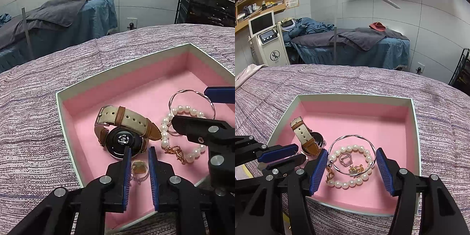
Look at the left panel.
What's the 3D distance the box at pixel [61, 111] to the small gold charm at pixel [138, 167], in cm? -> 9.7 centimeters
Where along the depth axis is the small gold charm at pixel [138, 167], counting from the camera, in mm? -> 145 millimeters
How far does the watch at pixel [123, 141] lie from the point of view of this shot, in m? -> 0.154 meters
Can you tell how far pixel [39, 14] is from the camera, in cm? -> 52.5 centimeters
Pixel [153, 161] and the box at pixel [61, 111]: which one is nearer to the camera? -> Pixel [153, 161]
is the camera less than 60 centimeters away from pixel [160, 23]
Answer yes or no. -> No
